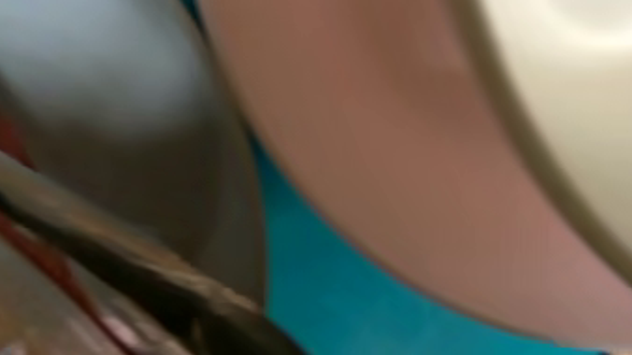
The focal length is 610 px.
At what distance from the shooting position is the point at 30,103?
12.6cm

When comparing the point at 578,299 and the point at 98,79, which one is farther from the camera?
the point at 98,79

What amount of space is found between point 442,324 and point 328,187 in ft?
0.233

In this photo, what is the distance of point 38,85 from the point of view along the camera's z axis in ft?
0.412

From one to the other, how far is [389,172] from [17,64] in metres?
0.087

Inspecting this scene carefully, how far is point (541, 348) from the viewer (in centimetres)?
13.6

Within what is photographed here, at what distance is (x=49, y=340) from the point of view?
0.072 metres

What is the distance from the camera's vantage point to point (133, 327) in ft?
0.245

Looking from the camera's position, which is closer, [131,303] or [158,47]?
[131,303]

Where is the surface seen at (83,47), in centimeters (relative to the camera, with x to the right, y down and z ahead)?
(-4.7, -2.6, 12.4)

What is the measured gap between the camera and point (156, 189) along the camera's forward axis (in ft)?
0.421

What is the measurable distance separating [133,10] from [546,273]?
9.1 cm

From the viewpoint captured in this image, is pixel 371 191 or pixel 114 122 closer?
pixel 371 191

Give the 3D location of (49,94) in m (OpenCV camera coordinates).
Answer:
(-0.055, -0.017, 0.126)

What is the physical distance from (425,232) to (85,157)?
0.080 metres

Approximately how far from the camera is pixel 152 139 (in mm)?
127

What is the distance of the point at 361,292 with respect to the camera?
13.5 centimetres

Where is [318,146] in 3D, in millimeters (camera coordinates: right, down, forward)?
(0, -4, 78)

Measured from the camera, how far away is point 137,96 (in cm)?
12.6
